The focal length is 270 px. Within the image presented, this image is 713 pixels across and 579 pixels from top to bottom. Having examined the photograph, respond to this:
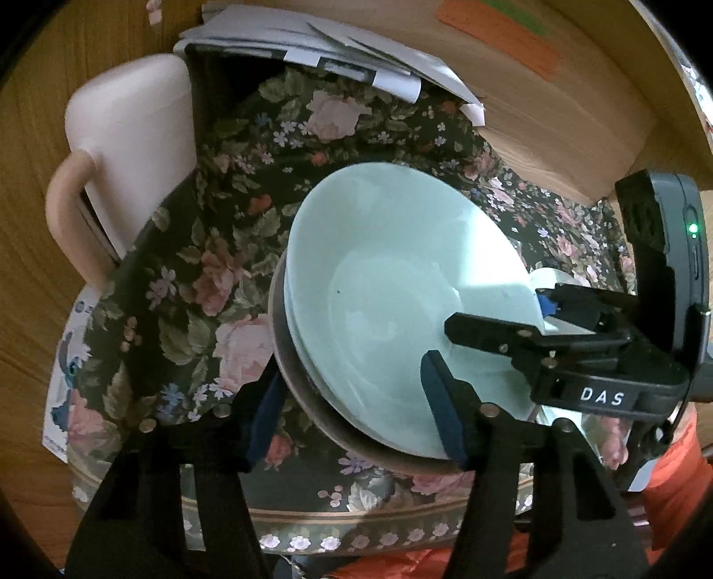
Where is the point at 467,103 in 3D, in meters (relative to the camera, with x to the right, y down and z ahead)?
(0.145, -0.241, 0.277)

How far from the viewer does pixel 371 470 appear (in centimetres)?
13.1

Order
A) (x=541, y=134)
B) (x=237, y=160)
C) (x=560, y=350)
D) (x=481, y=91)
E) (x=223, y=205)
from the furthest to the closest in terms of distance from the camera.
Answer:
(x=541, y=134) > (x=481, y=91) > (x=237, y=160) > (x=223, y=205) > (x=560, y=350)

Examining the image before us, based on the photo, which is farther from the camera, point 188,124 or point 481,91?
point 481,91

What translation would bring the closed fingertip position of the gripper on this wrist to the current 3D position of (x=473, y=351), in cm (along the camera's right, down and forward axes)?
(6.7, 0.2, 1.2)

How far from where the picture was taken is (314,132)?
0.230 meters

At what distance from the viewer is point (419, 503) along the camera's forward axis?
12.7cm

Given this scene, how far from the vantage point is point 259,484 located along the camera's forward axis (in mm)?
111

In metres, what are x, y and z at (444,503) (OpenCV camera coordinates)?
(0.057, 0.141, 0.128)

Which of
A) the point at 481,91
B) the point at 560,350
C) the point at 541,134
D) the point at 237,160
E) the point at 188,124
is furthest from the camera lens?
the point at 541,134

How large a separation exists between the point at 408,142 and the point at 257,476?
0.325 m

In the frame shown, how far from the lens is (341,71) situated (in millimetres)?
157

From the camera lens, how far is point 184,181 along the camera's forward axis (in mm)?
128

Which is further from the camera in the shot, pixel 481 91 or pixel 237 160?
pixel 481 91

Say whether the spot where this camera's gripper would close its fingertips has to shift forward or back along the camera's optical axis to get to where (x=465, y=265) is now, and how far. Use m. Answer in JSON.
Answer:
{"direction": "forward", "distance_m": 0.035}

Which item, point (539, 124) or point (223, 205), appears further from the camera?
point (539, 124)

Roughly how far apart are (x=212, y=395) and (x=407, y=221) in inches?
5.88

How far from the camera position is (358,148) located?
26.8 cm

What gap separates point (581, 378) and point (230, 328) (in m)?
0.174

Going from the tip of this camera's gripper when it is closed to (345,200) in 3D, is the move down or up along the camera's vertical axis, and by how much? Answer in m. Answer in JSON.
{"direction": "up", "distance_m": 0.076}

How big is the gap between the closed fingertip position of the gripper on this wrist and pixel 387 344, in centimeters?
1.8

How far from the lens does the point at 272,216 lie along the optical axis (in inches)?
7.99

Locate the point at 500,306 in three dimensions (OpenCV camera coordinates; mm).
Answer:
(89, 12, 153)

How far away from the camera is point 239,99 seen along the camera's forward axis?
0.612 feet

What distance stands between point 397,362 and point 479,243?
0.091 metres

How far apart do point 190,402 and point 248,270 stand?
0.092 m

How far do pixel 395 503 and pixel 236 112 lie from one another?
32.7 cm
